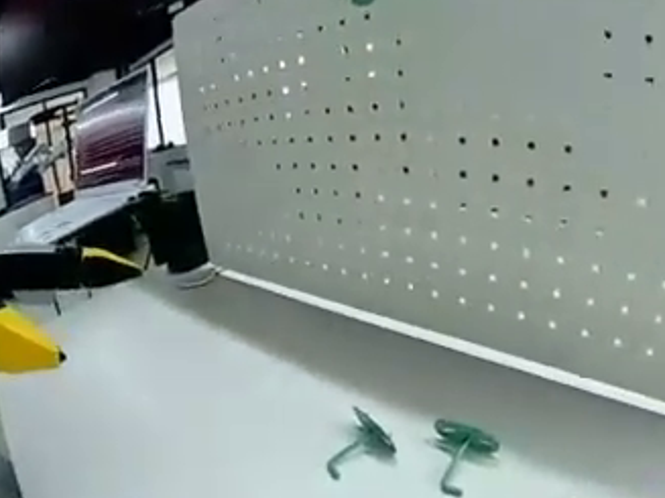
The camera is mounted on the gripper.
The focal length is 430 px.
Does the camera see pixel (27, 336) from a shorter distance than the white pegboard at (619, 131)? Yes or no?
yes
